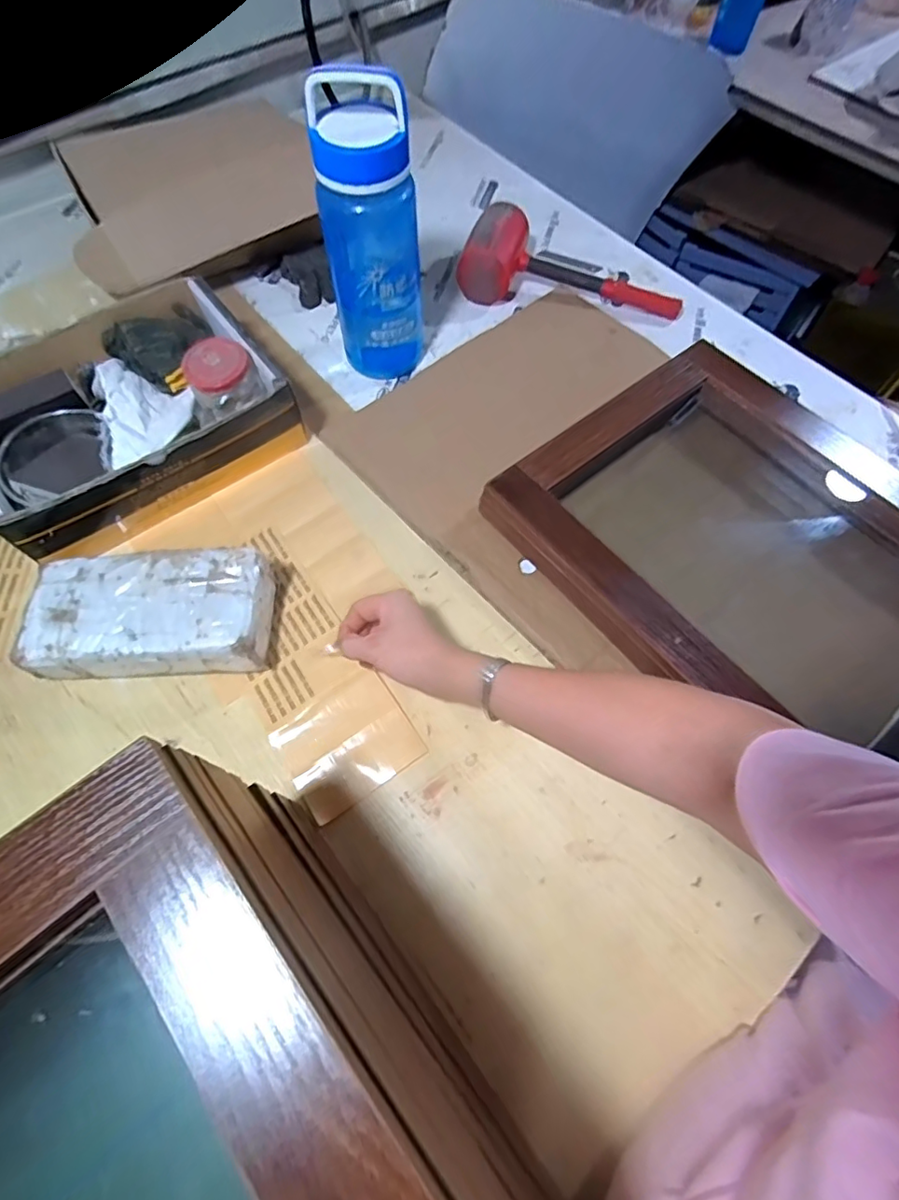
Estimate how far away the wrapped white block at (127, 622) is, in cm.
51.2
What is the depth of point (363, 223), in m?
0.560
